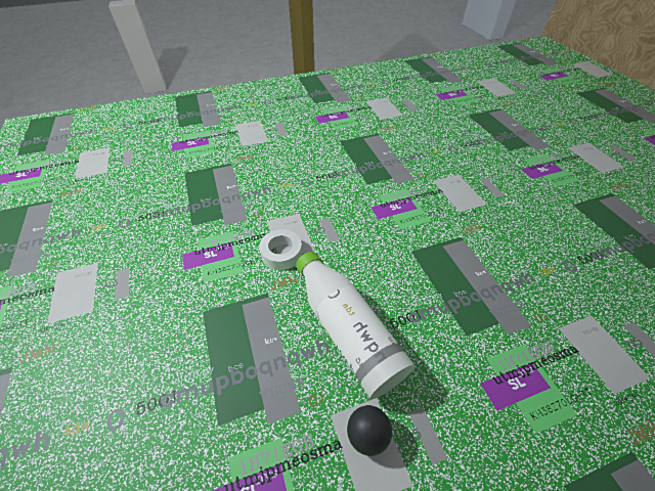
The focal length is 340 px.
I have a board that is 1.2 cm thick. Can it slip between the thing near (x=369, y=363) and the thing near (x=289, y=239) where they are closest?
yes

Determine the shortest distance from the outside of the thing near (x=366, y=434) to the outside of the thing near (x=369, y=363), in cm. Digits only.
0.6

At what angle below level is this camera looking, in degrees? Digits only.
50

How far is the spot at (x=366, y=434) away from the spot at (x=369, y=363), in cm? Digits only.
5.7

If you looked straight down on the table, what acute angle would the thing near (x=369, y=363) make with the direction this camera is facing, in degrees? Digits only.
31

